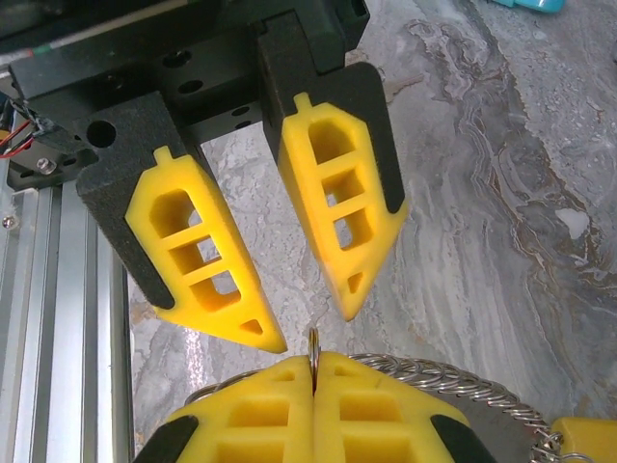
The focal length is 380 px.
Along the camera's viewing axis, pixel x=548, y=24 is 12.6 in out.
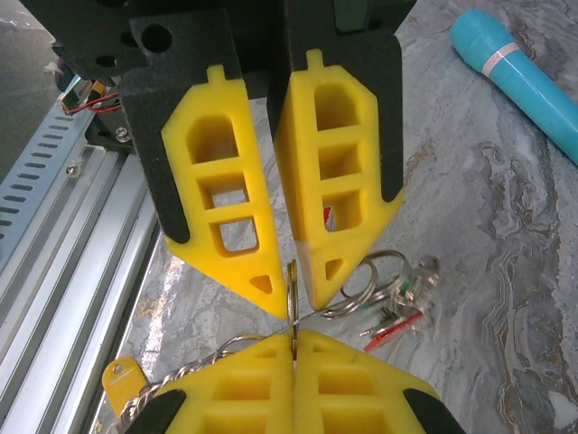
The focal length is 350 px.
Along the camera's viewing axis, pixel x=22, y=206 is 10.9 in out.
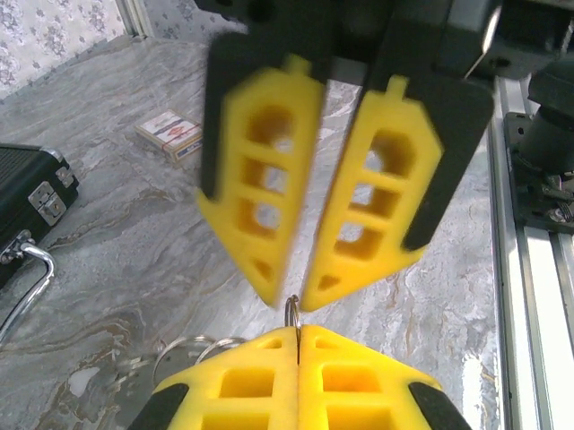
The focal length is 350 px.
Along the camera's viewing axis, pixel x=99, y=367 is 10.5 in out.
